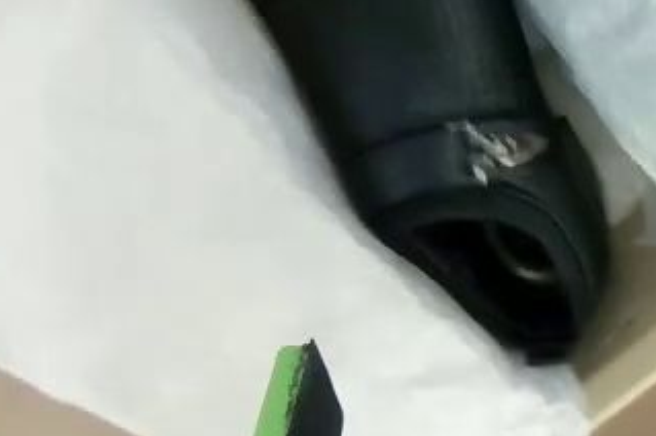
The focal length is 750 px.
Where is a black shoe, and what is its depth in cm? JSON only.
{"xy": [385, 3], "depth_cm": 28.8}
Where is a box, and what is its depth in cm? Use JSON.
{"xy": [654, 362], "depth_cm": 31.6}
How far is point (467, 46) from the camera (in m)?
0.292
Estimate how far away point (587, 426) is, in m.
0.319
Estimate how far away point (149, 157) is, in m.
0.280
